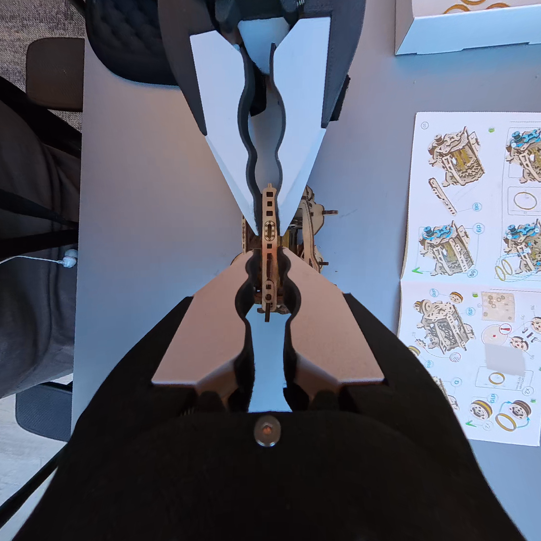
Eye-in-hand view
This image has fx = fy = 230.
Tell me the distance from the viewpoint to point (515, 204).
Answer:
Approximately 0.203 metres
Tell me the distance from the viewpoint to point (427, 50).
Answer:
Approximately 0.199 metres
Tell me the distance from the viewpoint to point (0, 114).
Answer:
Approximately 0.215 metres
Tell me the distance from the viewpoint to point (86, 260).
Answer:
Approximately 0.245 metres
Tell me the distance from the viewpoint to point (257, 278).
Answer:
Approximately 0.153 metres
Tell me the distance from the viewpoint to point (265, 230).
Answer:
Approximately 0.148 metres
